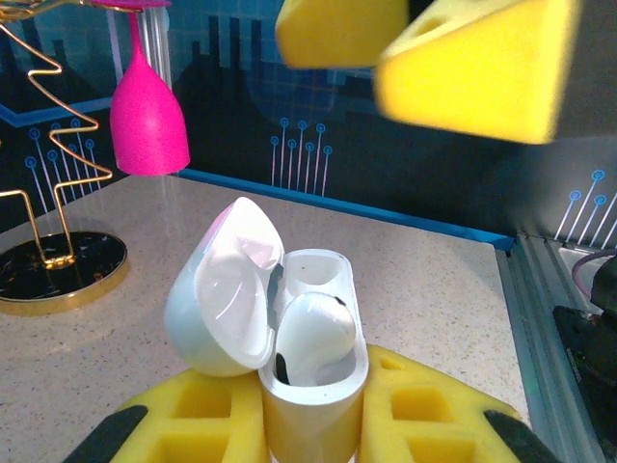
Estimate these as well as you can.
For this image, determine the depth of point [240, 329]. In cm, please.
Point [240, 329] sits about 6.6 cm away.
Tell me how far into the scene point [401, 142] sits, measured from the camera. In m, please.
The depth is 0.666 m.
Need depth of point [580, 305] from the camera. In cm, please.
Somewhere near 49.2 cm.
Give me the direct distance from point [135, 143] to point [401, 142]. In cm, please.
Roughly 44.6 cm in a straight line.
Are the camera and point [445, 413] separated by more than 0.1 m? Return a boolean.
False
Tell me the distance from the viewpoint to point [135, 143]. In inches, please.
15.7 in, roughly.
